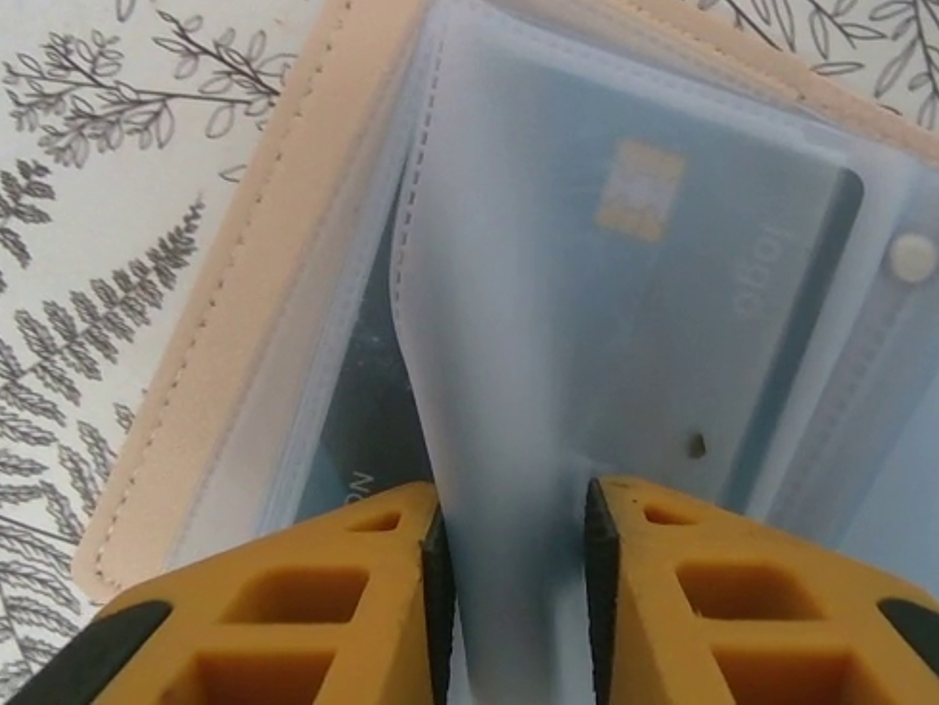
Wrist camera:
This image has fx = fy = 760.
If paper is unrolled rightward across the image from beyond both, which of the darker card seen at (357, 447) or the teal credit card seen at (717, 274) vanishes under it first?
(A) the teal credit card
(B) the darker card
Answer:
B
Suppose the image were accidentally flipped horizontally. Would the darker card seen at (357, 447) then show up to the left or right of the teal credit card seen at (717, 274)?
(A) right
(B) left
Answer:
A
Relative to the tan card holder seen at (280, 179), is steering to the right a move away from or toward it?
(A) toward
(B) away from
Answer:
B
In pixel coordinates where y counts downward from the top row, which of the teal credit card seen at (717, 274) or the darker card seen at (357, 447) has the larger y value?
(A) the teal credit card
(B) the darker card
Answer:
B
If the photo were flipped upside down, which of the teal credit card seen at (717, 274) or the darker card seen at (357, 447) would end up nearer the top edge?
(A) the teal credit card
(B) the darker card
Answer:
B
